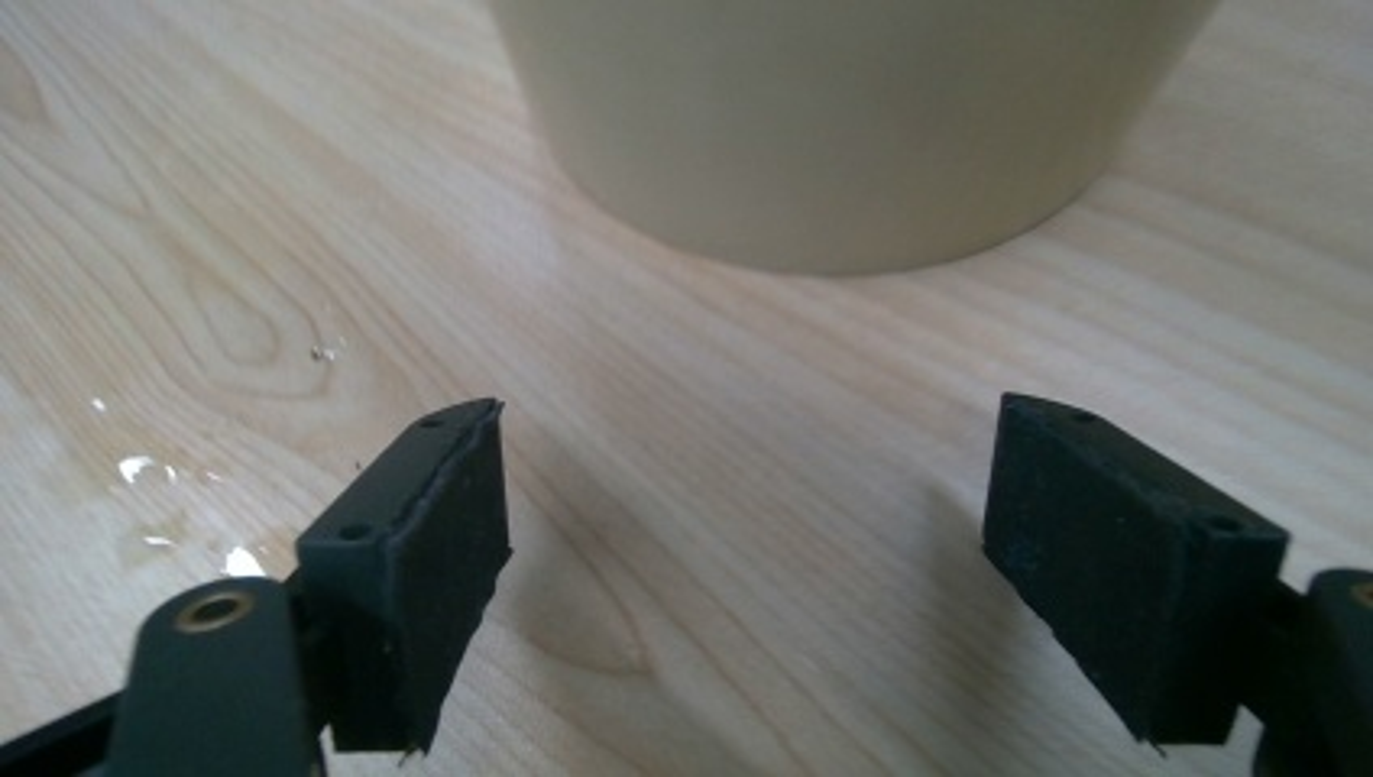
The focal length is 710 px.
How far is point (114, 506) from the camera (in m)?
0.120
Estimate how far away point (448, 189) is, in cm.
15.0
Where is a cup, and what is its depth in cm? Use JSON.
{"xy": [814, 137], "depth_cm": 10.2}
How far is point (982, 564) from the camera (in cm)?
10.6
